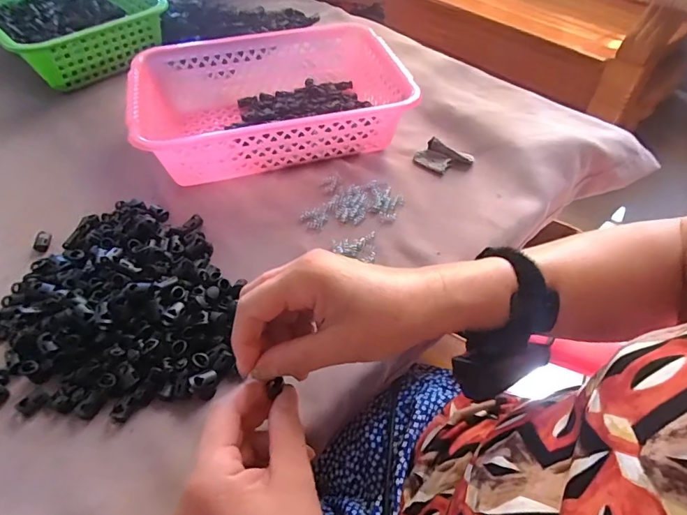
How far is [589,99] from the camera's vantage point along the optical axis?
120.6cm

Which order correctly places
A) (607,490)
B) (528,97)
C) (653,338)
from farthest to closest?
(528,97), (653,338), (607,490)

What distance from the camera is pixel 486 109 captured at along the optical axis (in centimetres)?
56.7

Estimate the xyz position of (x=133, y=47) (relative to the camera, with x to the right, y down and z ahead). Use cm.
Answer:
(-31.0, -31.0, 65.0)

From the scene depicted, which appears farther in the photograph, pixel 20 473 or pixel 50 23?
pixel 50 23

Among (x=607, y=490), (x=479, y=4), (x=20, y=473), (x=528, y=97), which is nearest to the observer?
(x=607, y=490)

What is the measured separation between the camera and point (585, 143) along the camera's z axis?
51.1cm

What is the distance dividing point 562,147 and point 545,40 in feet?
3.019

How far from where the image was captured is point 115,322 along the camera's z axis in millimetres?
344

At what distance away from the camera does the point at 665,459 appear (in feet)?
0.565

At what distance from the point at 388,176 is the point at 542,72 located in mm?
1028

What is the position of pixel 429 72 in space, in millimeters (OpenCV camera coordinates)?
(124, -267, 635)

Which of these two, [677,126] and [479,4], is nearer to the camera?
[479,4]

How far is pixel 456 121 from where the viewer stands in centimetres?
55.5

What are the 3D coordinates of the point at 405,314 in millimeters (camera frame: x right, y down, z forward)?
(36, 33, 252)

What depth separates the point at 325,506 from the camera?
399 mm

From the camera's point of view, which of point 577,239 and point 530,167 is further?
point 530,167

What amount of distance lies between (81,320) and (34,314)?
0.048 m

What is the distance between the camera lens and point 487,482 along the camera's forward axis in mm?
263

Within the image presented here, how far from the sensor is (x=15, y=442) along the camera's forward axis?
311mm

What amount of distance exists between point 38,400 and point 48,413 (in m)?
0.012

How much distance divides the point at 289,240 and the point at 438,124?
10.68 inches

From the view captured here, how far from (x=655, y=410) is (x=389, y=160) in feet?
1.277
